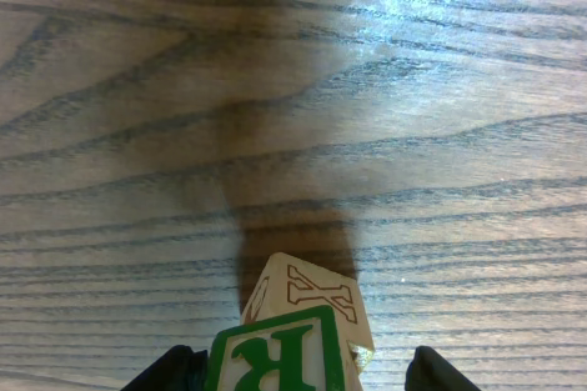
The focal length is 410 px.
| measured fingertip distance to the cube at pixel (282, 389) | 0.020m |
